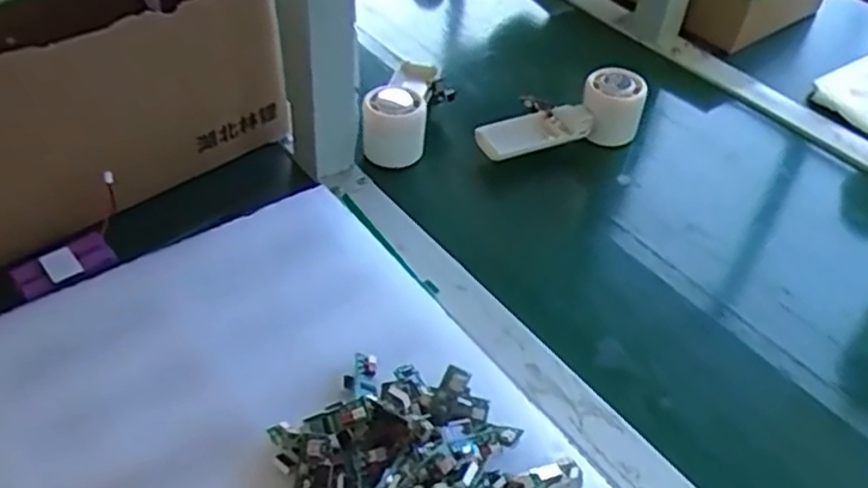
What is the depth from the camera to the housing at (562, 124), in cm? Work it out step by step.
Opposite edges: (476, 128), (644, 106)
Physical size across the line of sight ≈ 15.7 cm
Size in the image = √((644 − 476)² + (128 − 106)²) = 169 px
Focal length ≈ 740 px
Depth = focal length × physical size / size in the image = 740 × 15.7 / 169 = 68.7 cm
